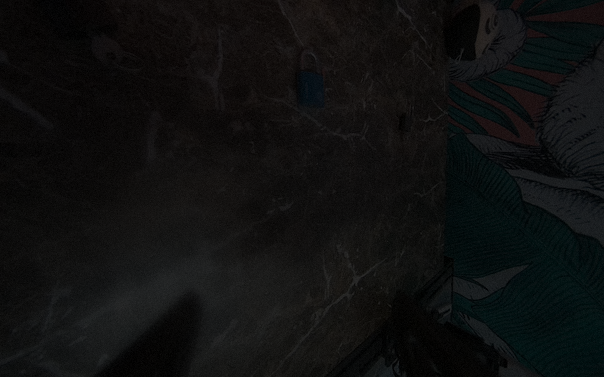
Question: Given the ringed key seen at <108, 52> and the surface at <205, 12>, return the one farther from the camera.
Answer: The surface at <205, 12>

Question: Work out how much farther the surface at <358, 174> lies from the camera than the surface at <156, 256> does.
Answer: 16.6 centimetres

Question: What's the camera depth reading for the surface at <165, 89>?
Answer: 17.3 centimetres

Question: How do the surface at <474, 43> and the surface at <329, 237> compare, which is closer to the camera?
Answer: The surface at <329, 237>

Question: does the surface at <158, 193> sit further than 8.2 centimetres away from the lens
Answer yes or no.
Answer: Yes

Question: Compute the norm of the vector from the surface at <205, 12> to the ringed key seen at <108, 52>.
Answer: 8.6 centimetres

